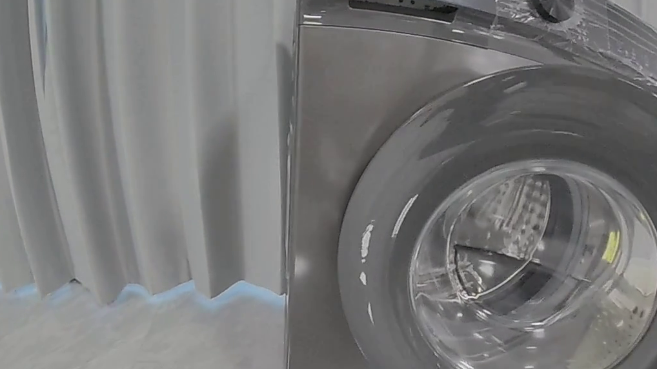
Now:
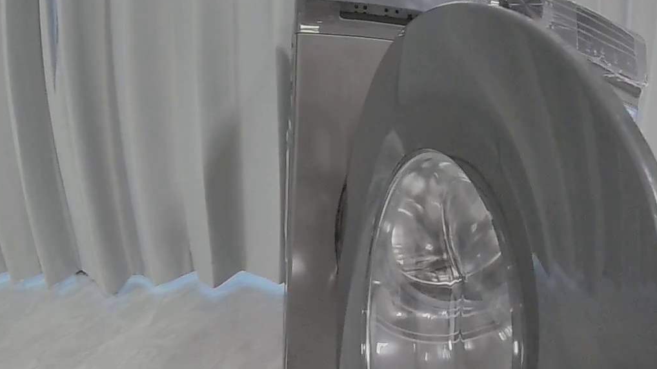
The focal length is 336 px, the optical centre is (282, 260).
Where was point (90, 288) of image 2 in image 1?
[83, 297]
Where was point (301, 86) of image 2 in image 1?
[303, 86]
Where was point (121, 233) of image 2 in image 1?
[115, 240]
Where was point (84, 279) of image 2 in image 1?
[77, 287]
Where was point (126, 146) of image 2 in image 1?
[118, 150]
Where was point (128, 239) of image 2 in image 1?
[122, 246]
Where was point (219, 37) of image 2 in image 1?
[216, 34]
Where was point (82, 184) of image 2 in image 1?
[73, 191]
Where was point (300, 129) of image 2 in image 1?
[302, 136]
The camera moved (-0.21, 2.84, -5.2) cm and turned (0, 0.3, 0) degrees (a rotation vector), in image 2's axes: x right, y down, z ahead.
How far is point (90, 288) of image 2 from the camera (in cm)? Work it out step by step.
In image 1: (83, 297)
Lens distortion: too large to triangulate
Depth: about 112.9 cm
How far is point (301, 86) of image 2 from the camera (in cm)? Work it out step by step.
In image 1: (303, 86)
Lens distortion: too large to triangulate
Depth: about 39.6 cm
